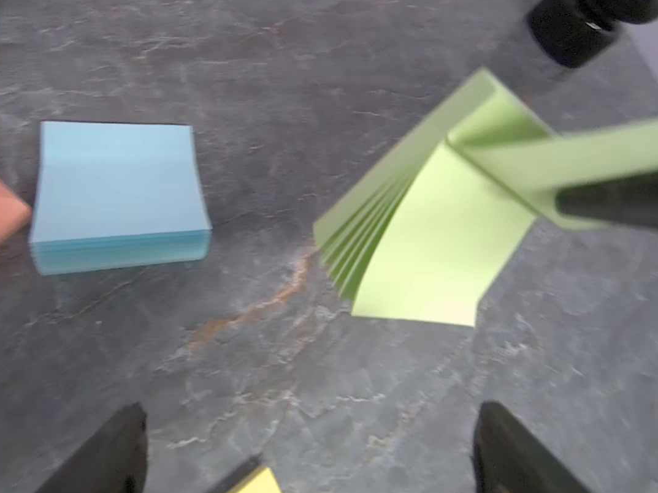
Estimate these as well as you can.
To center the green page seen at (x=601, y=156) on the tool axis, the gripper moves 74 millimetres right and 50 millimetres up.
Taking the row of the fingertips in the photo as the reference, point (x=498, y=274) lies above it.
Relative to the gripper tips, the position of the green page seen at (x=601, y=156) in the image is higher.
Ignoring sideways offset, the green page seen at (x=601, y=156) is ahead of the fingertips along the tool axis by 32 millimetres.
